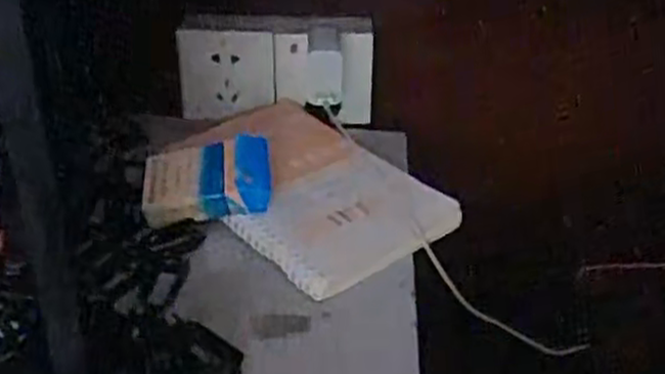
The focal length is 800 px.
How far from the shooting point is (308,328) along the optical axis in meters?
0.525

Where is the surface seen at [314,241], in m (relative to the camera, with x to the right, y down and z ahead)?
(-0.013, 0.039, 0.580)

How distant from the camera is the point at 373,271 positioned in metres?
0.567

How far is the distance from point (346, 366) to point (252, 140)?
189 millimetres

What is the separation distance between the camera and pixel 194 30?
0.700m

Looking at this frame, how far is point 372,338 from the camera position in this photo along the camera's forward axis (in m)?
0.527

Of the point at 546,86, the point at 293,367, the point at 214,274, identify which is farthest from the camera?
the point at 546,86

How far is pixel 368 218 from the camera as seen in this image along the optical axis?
0.609 meters

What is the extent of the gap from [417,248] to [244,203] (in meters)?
0.131

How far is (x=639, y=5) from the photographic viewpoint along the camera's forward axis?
69.1cm

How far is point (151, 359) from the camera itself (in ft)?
1.546

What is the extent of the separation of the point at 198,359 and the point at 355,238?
0.161 m

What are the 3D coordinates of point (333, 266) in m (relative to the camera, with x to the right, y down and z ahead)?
(0.000, 0.056, 0.561)

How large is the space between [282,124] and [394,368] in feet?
0.877

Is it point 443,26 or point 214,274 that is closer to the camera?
point 214,274

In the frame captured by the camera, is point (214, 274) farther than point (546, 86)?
No

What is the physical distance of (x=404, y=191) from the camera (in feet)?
2.073

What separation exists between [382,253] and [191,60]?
26.3 centimetres

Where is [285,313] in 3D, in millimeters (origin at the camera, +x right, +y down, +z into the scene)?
(-31, 83, 529)

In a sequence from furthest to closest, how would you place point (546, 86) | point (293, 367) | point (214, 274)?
1. point (546, 86)
2. point (214, 274)
3. point (293, 367)

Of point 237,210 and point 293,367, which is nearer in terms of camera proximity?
point 293,367

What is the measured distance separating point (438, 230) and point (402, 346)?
4.57 inches

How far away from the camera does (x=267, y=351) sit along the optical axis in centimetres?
50.2
